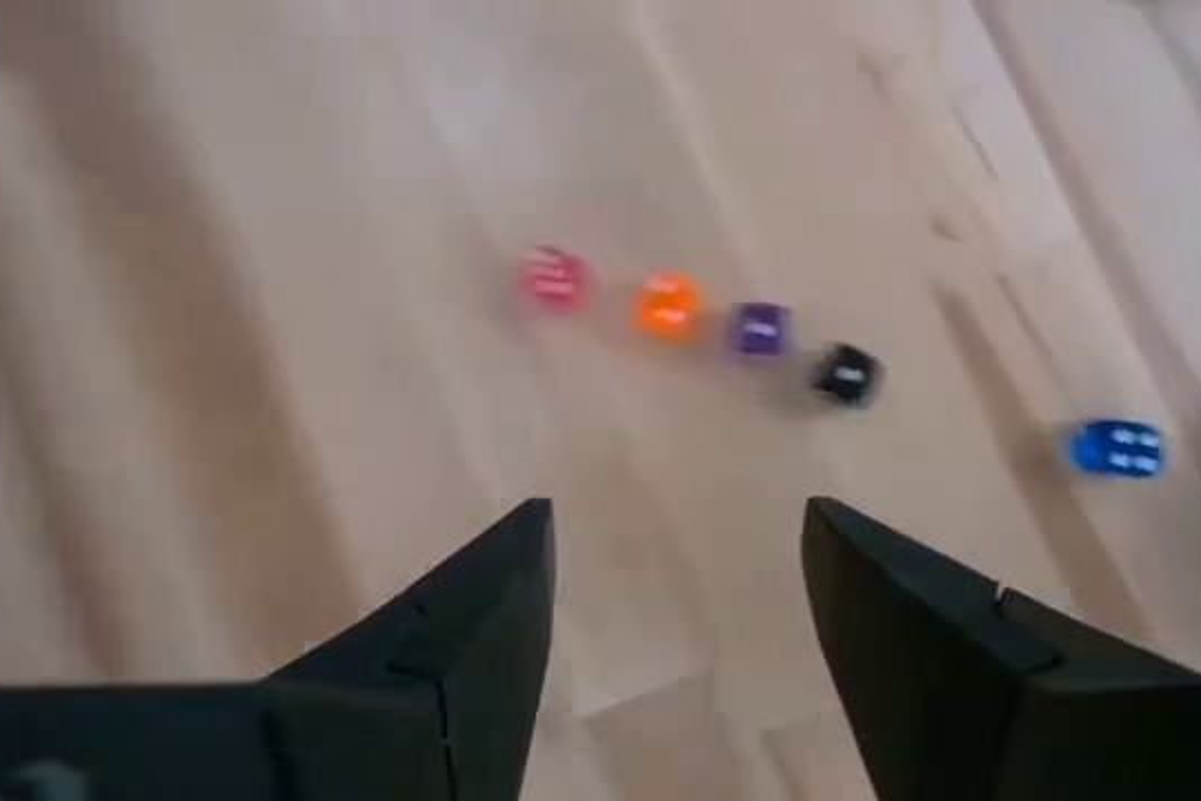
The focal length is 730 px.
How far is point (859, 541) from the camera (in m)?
0.088
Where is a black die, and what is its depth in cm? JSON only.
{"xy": [852, 370], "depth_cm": 19.0}
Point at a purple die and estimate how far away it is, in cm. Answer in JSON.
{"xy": [763, 319], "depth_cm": 19.7}
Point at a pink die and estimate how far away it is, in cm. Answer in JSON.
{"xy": [554, 270], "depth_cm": 20.6}
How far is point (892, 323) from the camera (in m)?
0.201
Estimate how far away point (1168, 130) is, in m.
0.197
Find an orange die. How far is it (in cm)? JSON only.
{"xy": [668, 301], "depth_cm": 20.1}
